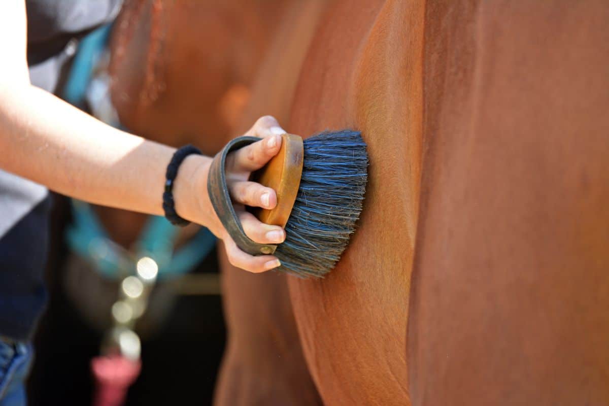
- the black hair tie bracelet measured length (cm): 6.0
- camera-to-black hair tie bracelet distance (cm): 76.4
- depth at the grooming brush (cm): 71.0
